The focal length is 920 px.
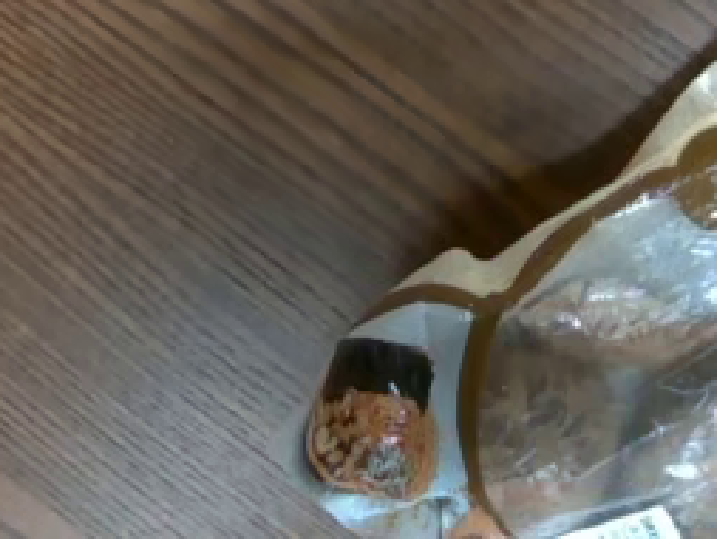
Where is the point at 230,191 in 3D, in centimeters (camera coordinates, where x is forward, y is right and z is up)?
(23.3, -3.2, 2.0)

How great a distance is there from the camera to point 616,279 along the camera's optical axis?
0.20m

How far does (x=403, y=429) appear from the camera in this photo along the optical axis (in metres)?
0.20

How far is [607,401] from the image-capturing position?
0.661 ft

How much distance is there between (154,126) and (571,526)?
5.49 inches

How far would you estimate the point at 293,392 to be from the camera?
0.803 feet

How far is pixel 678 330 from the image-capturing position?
19.9 centimetres

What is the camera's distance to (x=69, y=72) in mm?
234

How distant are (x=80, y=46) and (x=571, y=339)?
141mm

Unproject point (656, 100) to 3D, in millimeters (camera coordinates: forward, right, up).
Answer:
(207, 68, 38)

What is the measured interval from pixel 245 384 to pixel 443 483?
0.213ft

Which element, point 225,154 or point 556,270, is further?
point 225,154

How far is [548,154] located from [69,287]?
13.2 cm

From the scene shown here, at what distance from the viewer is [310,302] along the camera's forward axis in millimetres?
237

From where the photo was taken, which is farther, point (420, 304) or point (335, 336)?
point (335, 336)

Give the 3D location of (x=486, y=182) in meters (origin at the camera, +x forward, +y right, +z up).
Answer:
(0.220, 0.031, 0.021)

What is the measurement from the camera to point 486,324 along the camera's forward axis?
0.664ft

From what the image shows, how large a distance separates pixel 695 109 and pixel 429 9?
0.06 m

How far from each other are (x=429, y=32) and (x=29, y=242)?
121 mm

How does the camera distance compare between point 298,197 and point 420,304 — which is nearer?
point 420,304

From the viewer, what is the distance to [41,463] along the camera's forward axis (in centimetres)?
26.7
